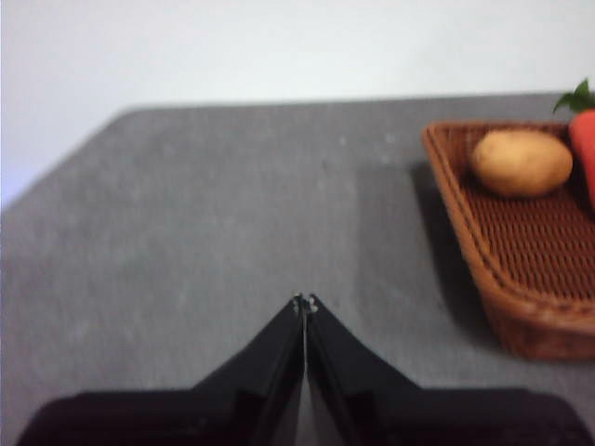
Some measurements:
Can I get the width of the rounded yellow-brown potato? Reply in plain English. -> Just about 60 mm.
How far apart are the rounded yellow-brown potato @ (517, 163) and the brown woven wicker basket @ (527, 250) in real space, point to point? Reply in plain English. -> The distance is about 81 mm.
